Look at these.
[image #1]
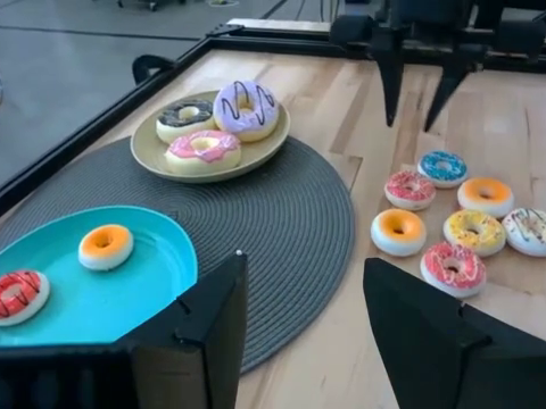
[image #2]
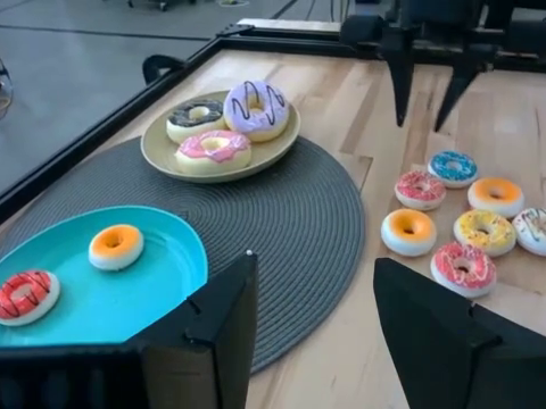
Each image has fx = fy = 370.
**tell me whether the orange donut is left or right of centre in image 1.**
Left

